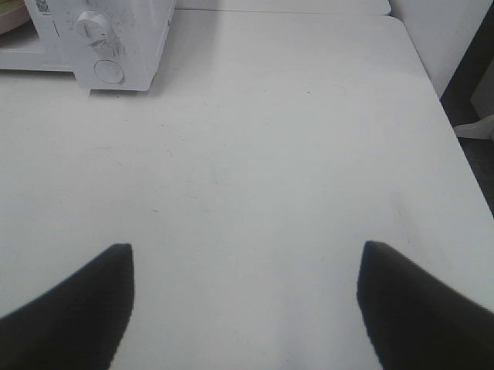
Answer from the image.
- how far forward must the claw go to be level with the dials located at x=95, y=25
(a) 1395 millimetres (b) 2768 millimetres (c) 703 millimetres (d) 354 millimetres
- d
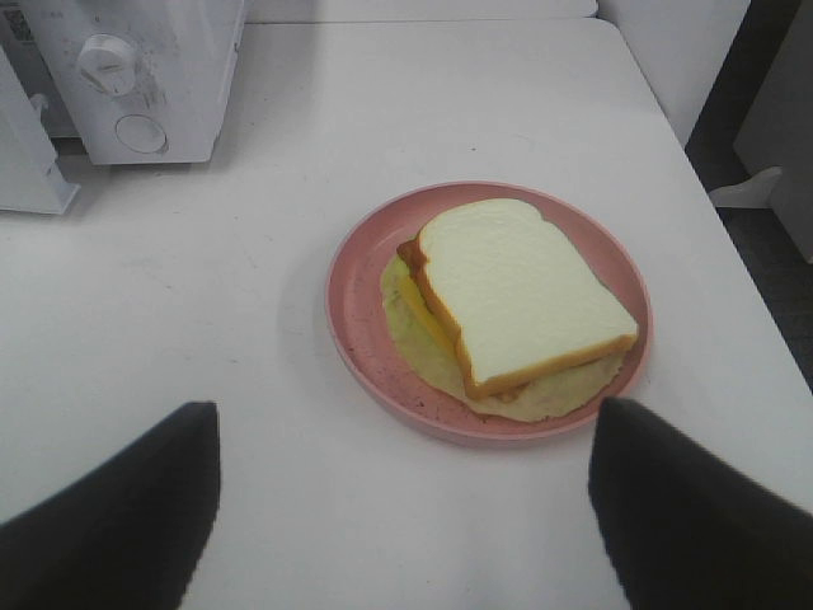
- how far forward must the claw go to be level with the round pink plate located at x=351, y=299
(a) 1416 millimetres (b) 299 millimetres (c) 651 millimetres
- b
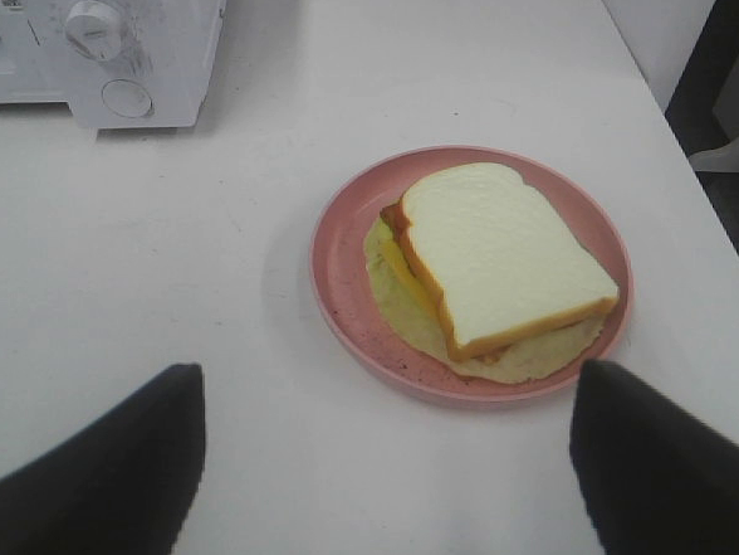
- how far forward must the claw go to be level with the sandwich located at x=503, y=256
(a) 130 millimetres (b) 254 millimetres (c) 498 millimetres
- b
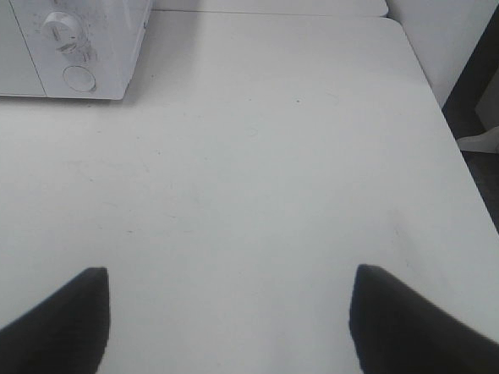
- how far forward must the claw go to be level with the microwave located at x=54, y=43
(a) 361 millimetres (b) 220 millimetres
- a
